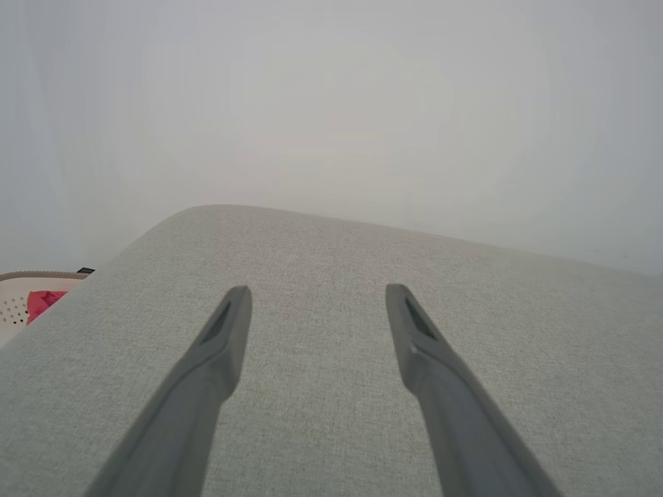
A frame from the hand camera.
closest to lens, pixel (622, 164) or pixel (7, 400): pixel (7, 400)
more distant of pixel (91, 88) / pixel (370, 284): pixel (91, 88)
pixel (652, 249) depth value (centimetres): 72.5
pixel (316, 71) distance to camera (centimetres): 60.2
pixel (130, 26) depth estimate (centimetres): 58.5
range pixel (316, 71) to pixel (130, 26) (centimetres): 35.0
